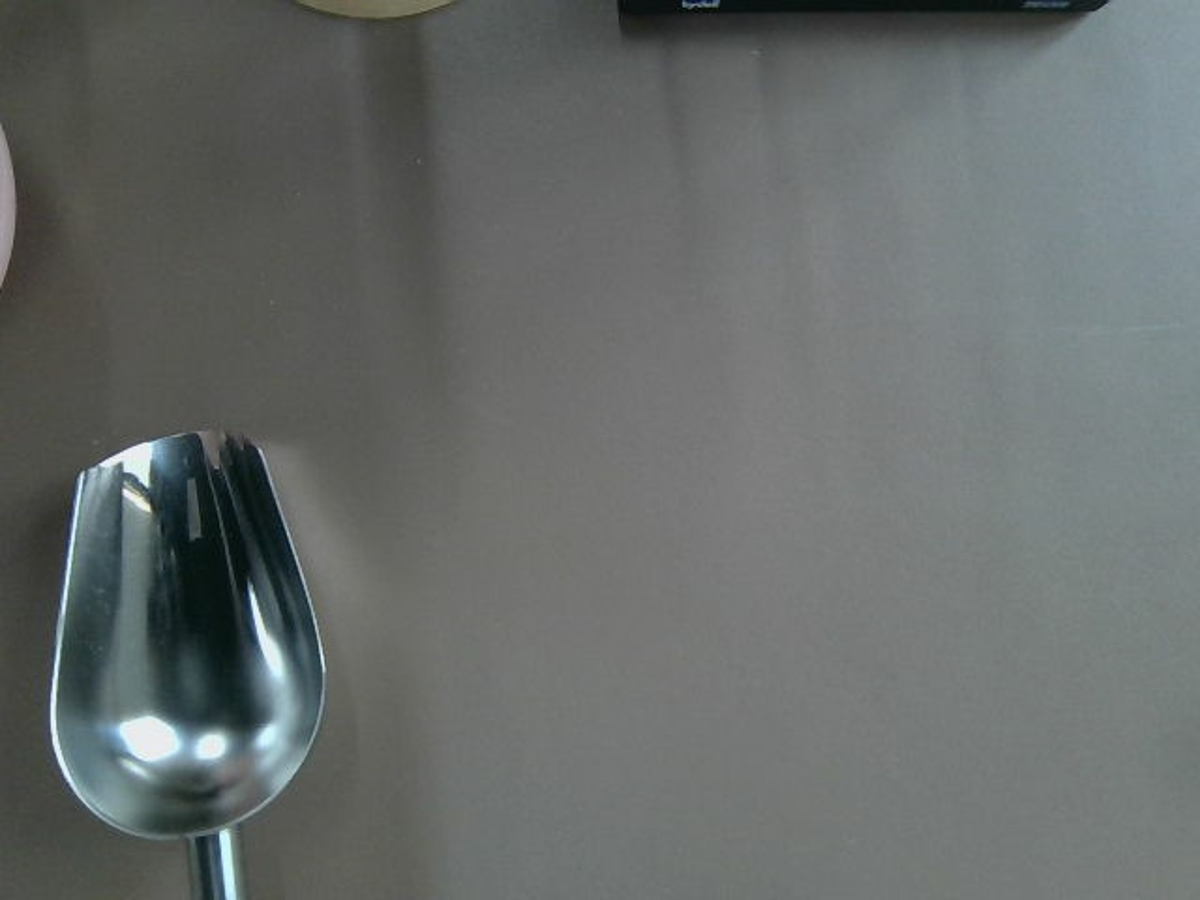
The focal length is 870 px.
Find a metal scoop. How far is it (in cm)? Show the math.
Pixel: (190, 666)
Edge pixels: (176, 836), (209, 432)
Span in pixels = √((209 − 176)² + (836 − 432)²) = 405 px
True span ≈ 14.7 cm
Depth = focal length × true span / span in pixels = 870 × 14.7 / 405 = 31.6 cm
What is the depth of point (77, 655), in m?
0.312
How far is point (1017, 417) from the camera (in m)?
0.370
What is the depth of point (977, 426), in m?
0.369
